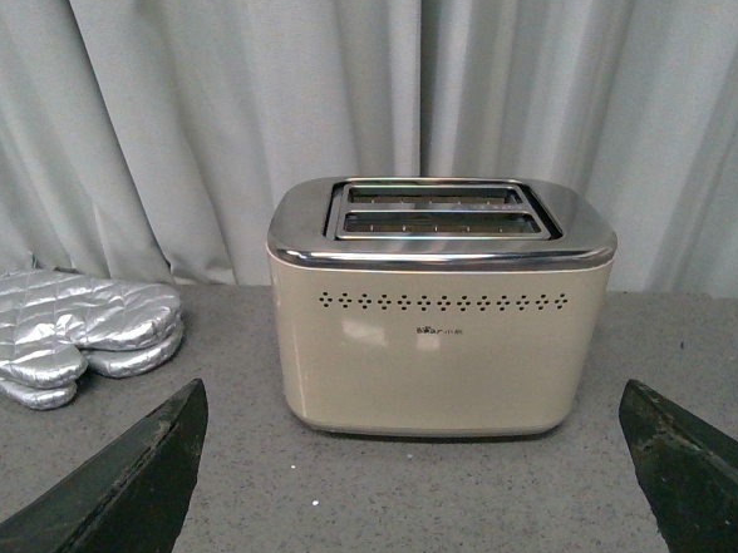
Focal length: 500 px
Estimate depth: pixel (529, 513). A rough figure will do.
It's roughly 359 millimeters from the lens.

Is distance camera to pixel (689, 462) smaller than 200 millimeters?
Yes.

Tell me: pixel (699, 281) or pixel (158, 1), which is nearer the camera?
That's pixel (158, 1).

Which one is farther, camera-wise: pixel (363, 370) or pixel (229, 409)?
Pixel (229, 409) is farther.

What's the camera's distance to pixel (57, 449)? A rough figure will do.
The camera is 411 millimeters from pixel (57, 449).

